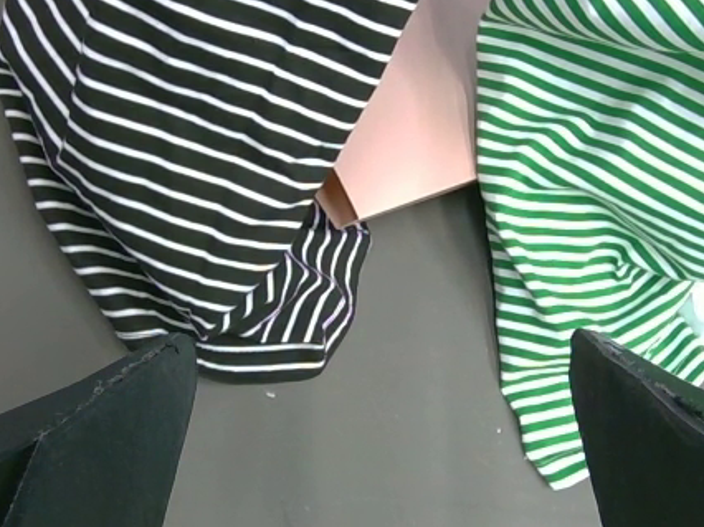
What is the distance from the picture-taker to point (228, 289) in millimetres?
252

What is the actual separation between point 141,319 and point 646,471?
0.212 meters

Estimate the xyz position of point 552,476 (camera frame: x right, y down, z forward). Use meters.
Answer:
(0.109, 0.116, 0.345)

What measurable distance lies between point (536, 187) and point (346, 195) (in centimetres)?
11.0

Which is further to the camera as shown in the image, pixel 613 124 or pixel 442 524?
pixel 613 124

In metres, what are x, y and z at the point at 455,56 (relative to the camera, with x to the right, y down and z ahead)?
(0.063, -0.125, 0.389)

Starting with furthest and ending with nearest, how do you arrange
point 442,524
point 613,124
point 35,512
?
point 613,124, point 442,524, point 35,512

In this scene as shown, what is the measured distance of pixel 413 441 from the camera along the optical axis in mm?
323

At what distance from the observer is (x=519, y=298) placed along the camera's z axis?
35.7 cm

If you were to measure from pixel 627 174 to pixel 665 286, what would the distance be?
0.103 meters

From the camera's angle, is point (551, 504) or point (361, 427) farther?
point (551, 504)

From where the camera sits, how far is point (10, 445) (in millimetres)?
84

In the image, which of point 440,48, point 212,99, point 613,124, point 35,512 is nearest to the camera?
point 35,512

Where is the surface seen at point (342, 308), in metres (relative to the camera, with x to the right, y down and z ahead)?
(-0.004, 0.022, 0.322)

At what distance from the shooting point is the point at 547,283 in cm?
35.2

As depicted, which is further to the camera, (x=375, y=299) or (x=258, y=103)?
(x=375, y=299)

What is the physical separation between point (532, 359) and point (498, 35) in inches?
7.08

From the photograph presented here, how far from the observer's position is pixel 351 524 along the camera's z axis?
0.293 metres

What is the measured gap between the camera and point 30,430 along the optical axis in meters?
0.090

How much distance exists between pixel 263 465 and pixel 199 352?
5.7 cm

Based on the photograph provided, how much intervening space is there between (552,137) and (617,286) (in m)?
0.106

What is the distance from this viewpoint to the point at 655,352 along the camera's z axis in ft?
1.360

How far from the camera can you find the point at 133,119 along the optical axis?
22.1cm
